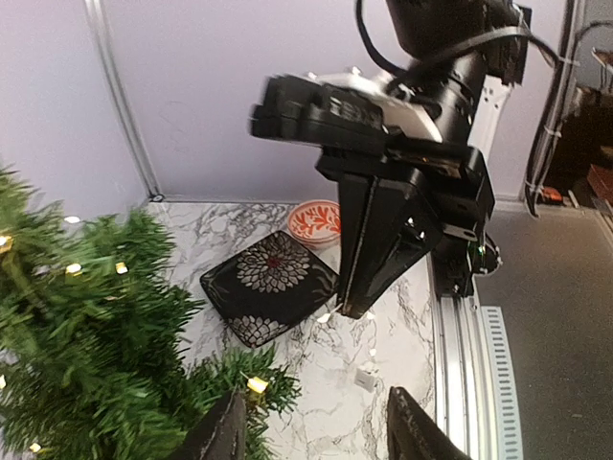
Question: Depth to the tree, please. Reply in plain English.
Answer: Its depth is about 140mm.

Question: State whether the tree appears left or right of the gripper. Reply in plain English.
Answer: I'm going with left.

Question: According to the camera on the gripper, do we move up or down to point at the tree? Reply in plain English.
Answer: It has to go down to point at the tree.

